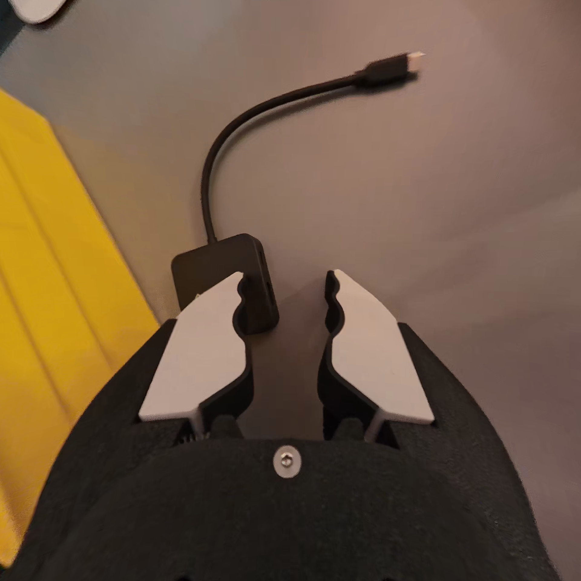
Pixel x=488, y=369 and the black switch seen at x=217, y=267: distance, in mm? Around 160 millimeters.
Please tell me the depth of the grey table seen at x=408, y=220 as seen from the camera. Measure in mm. 136 millimeters from the camera.
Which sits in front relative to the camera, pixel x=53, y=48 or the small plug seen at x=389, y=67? It's the small plug seen at x=389, y=67.
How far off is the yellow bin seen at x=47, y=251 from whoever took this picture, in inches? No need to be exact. I'd say 5 inches.
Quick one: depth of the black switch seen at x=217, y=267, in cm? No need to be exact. Estimated at 15 centimeters.
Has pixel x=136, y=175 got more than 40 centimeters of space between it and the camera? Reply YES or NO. NO
